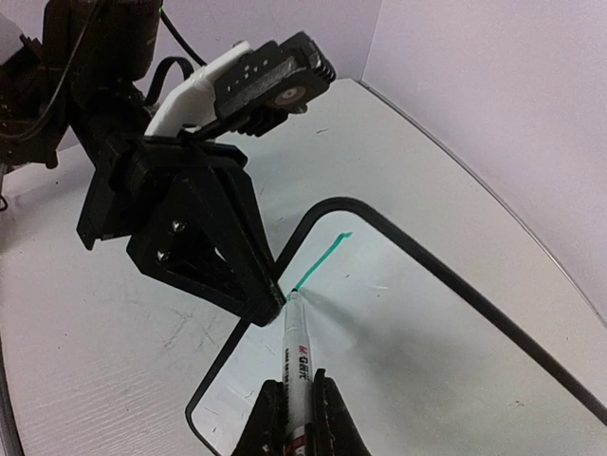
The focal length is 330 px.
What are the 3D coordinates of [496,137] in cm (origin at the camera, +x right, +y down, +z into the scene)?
(34.8, -16.0, 48.1)

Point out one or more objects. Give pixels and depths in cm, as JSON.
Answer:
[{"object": "white marker", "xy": [296, 351], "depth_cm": 10.0}]

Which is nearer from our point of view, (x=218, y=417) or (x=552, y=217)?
(x=218, y=417)

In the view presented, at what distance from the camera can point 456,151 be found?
0.57 metres

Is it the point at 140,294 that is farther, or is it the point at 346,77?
the point at 346,77

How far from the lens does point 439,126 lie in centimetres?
58.2

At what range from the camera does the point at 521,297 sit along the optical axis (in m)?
0.36

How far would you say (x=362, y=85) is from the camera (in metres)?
0.71

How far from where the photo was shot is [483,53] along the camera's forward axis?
43.9cm

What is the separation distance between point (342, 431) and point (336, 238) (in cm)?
8.3

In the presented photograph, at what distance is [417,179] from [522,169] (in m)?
0.20

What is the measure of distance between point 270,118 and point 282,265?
70mm

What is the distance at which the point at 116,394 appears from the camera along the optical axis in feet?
0.78

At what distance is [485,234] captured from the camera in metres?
0.42

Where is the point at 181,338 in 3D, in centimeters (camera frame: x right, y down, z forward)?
(-10.8, 10.3, 28.4)

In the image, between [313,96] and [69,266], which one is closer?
[313,96]

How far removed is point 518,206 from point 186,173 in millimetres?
556

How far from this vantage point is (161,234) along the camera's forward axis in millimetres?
152
